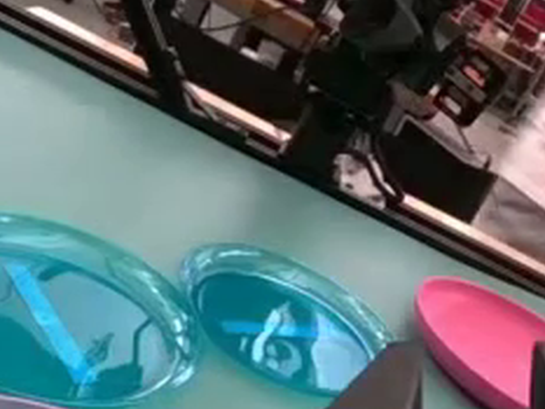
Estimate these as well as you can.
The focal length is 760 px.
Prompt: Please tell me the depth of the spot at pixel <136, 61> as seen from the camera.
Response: About 33 inches.

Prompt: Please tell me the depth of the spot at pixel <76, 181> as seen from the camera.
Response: About 22 inches.

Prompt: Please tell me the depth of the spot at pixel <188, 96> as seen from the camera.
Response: About 31 inches.

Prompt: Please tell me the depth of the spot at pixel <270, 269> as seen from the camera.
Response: About 22 inches.

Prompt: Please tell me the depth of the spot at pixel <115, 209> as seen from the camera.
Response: About 21 inches.

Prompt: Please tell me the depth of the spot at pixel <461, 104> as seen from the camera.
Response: About 23 inches.

